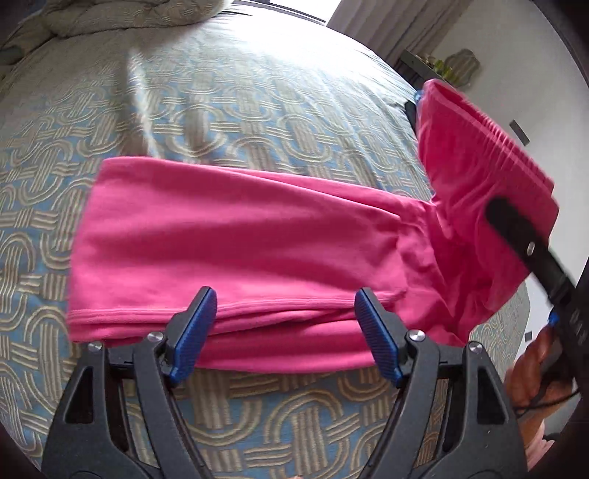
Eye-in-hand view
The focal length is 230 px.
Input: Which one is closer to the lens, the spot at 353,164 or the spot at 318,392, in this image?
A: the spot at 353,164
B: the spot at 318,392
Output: B
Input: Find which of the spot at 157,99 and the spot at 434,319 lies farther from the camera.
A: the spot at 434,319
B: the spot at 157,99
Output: B
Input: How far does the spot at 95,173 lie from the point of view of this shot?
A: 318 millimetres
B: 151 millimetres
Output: B
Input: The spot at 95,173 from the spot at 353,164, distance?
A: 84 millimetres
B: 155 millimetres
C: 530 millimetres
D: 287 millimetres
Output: D
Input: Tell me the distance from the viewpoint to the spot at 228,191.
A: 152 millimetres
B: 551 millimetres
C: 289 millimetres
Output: A
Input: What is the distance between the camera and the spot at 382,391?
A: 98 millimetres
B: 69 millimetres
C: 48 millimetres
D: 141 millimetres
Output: D
